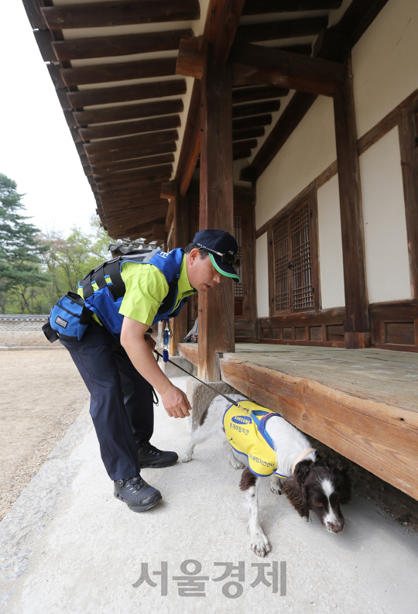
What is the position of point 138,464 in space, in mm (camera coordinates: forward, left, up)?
(1985, 426, -946)

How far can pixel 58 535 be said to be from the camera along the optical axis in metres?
1.66

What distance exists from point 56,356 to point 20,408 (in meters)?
10.9

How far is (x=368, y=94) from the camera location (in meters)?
3.64

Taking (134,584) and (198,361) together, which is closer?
(134,584)

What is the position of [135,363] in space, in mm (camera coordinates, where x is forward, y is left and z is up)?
(1604, 360, -275)

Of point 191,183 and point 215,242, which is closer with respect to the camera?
point 215,242

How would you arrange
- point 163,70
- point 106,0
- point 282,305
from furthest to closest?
point 282,305
point 163,70
point 106,0

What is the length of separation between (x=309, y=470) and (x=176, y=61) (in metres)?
4.04

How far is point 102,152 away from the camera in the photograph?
4.68 metres

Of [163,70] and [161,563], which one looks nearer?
[161,563]

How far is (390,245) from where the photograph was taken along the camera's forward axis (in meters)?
3.38

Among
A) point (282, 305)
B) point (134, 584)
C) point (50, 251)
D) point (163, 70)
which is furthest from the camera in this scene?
point (50, 251)

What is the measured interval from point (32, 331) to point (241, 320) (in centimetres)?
1717

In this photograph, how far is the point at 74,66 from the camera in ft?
11.0

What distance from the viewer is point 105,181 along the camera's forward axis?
557 centimetres

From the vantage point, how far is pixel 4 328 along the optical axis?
63.6 feet

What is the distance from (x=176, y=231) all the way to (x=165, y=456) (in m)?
4.36

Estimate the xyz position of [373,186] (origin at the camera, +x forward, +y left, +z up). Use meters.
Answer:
(3.57, -1.78, 1.30)

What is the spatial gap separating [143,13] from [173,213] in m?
3.55

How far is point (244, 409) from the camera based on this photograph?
2096 mm

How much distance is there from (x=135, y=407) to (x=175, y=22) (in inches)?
140

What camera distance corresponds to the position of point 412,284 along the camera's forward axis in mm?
3133
